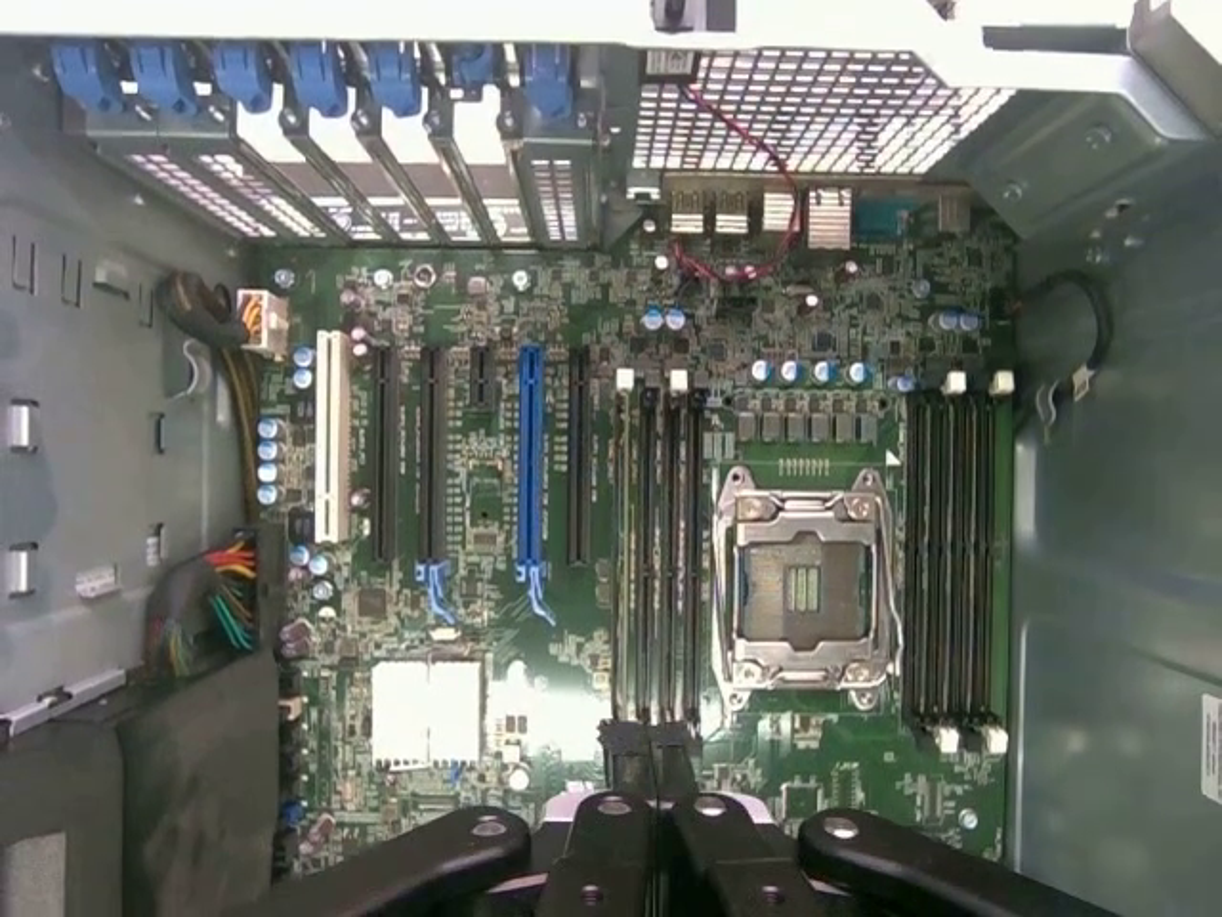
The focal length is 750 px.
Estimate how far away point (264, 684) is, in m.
0.285
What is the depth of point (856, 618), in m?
0.322
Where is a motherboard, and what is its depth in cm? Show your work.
Position in the image: (579, 488)
Opposite edges: (290, 548), (1008, 532)
Size in pixels = sqrt((1008 - 290)**2 + (548 - 532)**2) = 718 px
Actual size ~ 30.7 cm
Depth = focal length * actual size / size in pixels = 750 * 30.7 / 718 = 32.1 cm
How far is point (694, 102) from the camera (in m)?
0.223
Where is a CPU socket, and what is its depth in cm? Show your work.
Position in the image: (804, 597)
Opposite edges: (806, 491), (806, 688)
Size in pixels = 688 - 491 = 197 px
Actual size ~ 8.4 cm
Depth = focal length * actual size / size in pixels = 750 * 8.4 / 197 = 32.0 cm
